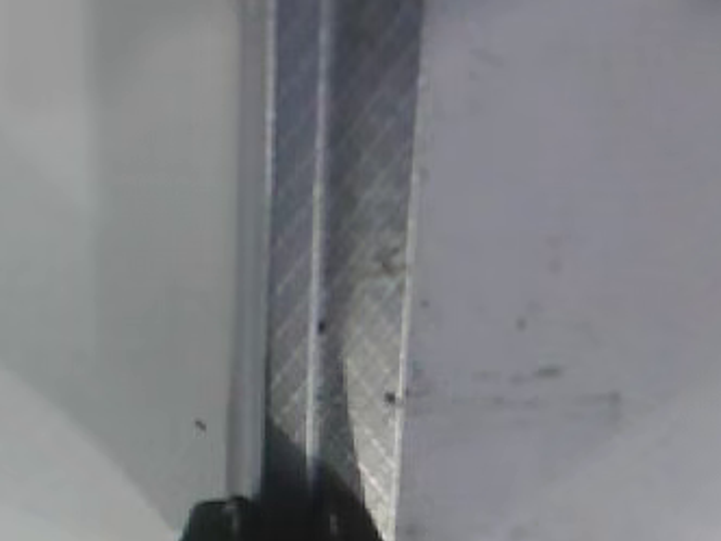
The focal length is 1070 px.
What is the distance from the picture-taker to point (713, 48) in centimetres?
11.7

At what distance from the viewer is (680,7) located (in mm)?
115

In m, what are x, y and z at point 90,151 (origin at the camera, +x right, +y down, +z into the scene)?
(-0.027, -0.012, 0.106)

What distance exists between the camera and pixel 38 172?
4.16 inches

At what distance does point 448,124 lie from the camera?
0.113 m

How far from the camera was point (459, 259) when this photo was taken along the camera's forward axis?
0.385 feet

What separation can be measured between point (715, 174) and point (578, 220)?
0.62 inches

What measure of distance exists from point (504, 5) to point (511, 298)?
0.103 feet

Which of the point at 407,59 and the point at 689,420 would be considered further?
the point at 689,420

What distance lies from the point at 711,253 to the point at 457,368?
31 mm

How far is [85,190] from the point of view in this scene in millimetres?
107

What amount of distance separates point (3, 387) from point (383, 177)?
0.152 feet

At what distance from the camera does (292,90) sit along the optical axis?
0.354ft

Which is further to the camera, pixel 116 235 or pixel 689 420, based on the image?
pixel 689 420

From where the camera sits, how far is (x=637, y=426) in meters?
0.129

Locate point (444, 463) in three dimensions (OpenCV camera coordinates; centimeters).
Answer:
(1.0, 2.2, 12.5)

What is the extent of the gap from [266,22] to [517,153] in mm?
30

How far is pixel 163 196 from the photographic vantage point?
11.0cm

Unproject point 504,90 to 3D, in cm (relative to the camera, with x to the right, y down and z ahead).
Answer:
(1.5, -1.9, 11.3)
